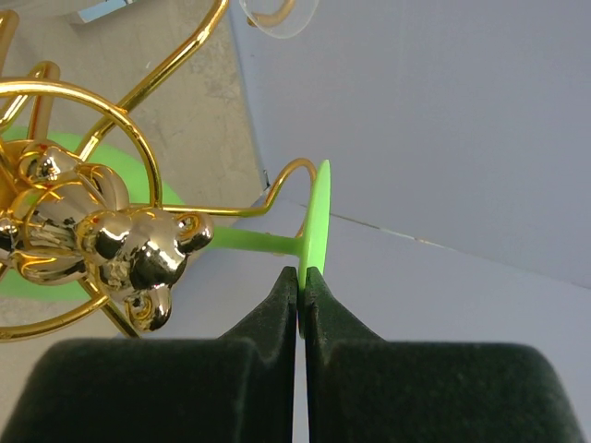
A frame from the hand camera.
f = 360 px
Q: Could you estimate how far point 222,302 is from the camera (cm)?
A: 55cm.
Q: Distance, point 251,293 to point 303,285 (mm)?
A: 459mm.
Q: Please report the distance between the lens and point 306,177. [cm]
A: 66cm.
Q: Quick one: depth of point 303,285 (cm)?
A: 12cm.
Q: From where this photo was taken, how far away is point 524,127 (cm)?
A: 42cm.
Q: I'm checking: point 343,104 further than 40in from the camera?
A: No.
